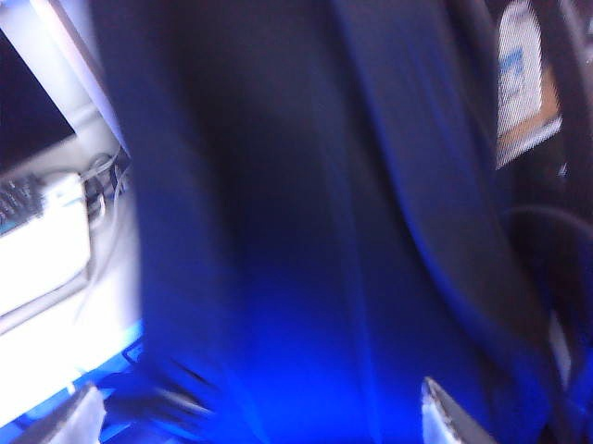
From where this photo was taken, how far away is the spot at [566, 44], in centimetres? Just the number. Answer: 41.4
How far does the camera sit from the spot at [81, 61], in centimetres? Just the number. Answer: 48.6
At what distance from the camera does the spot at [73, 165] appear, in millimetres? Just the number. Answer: 1008
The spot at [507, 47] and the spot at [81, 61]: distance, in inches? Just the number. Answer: 23.2
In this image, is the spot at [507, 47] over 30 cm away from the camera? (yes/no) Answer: yes
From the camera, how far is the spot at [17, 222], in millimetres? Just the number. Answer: 822
